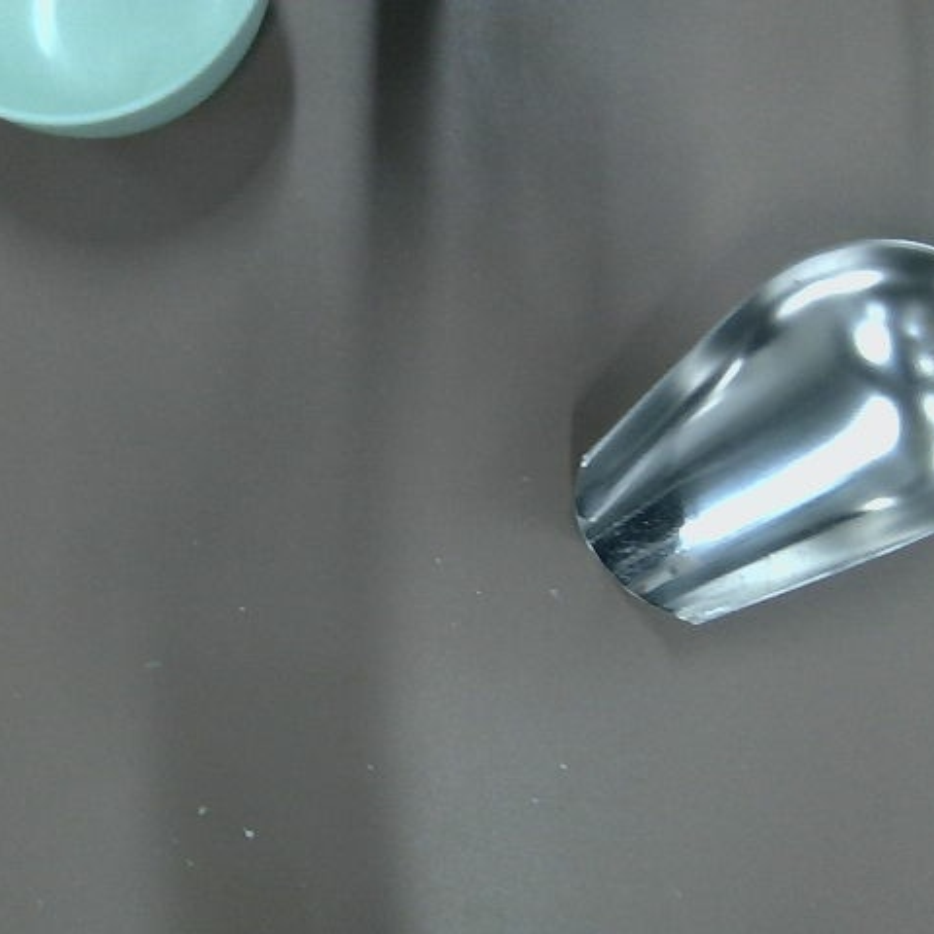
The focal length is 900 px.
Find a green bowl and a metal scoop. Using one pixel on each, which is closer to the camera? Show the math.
Green bowl: pixel (51, 67), depth ≈ 33.5 cm
Metal scoop: pixel (841, 419), depth ≈ 30.2 cm
Comparison: 30.2 < 33.5
Closer: metal scoop
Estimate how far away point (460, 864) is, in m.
0.33
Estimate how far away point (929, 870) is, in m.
0.32
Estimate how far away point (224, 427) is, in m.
0.34
